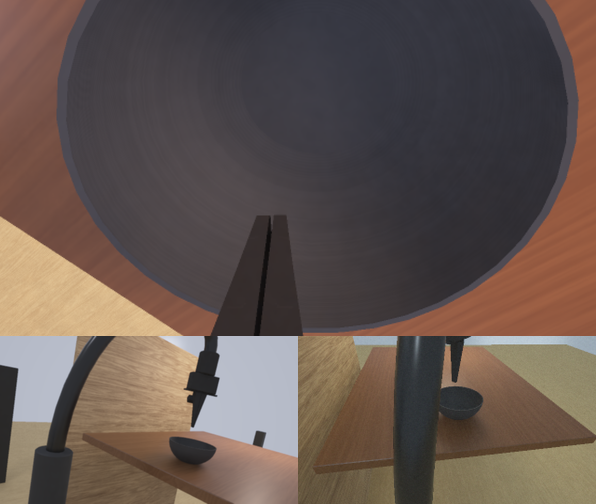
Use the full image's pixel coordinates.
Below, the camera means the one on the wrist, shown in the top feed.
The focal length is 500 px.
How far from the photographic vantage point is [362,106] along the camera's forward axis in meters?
0.22

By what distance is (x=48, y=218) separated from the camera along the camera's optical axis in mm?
269

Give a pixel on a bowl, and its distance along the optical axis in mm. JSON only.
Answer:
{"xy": [320, 128], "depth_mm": 226}

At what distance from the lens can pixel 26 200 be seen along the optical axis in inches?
10.36

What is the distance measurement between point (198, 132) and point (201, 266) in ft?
0.19

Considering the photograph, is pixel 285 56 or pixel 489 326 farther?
pixel 489 326

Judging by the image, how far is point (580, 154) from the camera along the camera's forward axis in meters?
0.23

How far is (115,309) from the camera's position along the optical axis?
1.62 m

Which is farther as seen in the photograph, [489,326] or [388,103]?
[489,326]

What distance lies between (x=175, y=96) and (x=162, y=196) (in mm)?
42

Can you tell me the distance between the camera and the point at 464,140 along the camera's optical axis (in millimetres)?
204

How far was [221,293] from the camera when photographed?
21.0cm

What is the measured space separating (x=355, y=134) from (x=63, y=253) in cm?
17.8

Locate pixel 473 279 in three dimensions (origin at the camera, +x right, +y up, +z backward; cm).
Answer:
(6.7, -4.2, -18.9)

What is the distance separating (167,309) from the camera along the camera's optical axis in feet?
1.00

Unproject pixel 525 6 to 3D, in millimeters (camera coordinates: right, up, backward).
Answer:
(64, 46, -140)

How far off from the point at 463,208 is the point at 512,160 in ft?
0.10
